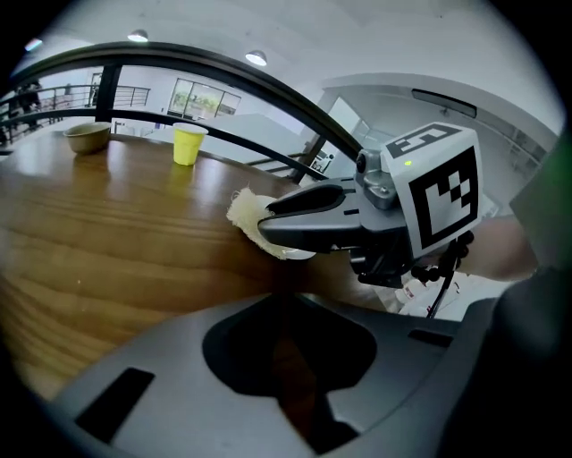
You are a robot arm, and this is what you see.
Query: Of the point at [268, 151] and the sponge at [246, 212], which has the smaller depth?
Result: The sponge at [246, 212]
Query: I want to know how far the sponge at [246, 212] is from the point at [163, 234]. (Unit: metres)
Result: 0.104 m
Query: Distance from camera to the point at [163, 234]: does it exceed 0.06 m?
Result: Yep
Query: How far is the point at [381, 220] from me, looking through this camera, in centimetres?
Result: 8.1 cm
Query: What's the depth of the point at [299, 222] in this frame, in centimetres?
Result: 11.9 cm
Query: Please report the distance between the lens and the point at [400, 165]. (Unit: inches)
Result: 2.3 in
